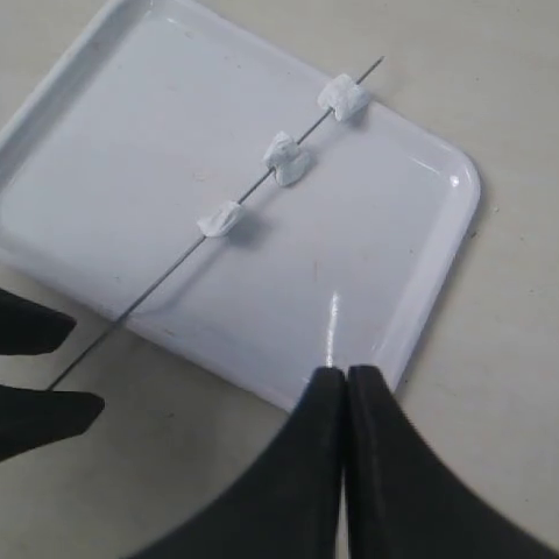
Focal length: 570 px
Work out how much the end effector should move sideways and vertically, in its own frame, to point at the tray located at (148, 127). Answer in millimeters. left 119 mm / up 23 mm
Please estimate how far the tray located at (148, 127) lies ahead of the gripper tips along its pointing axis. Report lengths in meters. 0.257 m
